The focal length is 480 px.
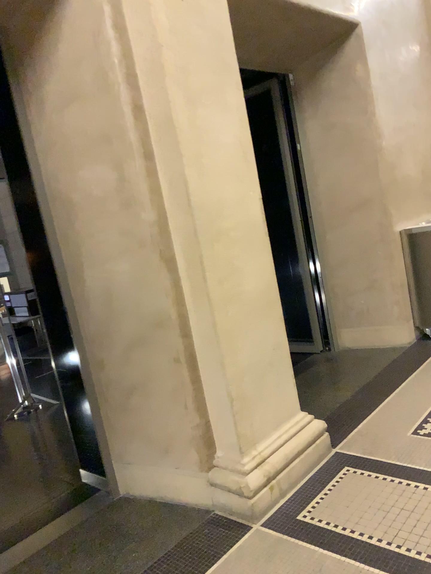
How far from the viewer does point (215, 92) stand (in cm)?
235

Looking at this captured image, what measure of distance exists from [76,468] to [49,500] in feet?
1.16

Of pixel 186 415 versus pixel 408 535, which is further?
pixel 186 415

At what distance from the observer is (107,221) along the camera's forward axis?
2328 millimetres

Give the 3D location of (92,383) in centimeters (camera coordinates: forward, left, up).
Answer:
(261, 67, -56)

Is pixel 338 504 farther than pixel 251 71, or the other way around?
pixel 251 71

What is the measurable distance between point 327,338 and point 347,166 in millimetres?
1606

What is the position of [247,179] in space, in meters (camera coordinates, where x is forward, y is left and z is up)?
(2.50, -0.17, 0.53)

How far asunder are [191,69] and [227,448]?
6.00 feet

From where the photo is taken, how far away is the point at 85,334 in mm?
2562

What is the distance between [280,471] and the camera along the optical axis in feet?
7.84

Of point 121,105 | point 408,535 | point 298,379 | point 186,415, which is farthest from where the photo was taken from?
point 298,379

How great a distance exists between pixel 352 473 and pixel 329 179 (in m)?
2.60

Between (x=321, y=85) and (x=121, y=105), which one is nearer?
(x=121, y=105)

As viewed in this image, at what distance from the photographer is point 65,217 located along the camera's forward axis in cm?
245

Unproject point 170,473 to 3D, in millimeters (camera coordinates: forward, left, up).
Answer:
(2486, 228, -1001)

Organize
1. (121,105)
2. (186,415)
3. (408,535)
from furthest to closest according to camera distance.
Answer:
(186,415), (121,105), (408,535)

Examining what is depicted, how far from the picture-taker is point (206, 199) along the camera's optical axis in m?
2.26

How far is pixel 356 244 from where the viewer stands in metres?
4.25

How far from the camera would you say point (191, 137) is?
86.9 inches

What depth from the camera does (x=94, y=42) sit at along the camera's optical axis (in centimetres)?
216

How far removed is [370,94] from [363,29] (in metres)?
0.55

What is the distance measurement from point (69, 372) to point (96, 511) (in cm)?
77
